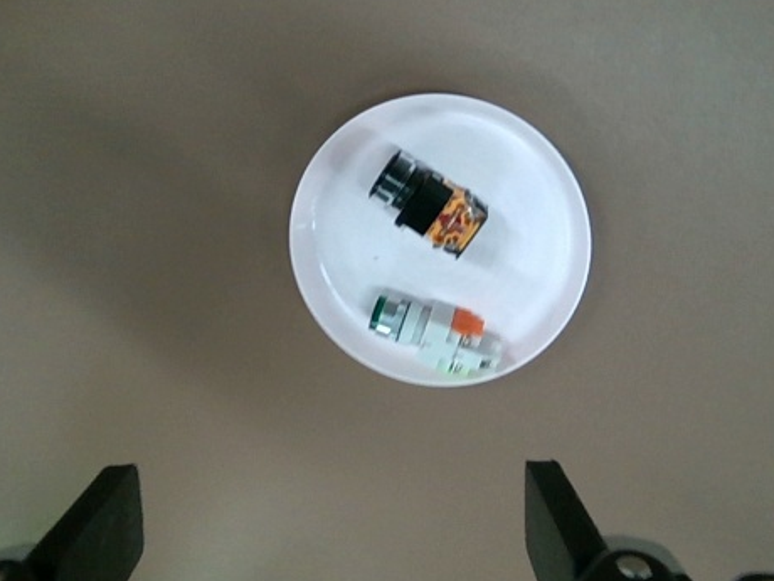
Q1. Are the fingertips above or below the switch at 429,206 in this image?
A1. below

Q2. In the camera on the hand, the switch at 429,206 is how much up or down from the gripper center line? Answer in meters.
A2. 0.052m up

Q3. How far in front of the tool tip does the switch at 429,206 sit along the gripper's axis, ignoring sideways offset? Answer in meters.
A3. approx. 0.224m

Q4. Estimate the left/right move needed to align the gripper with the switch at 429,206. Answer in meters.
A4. 0.044m right

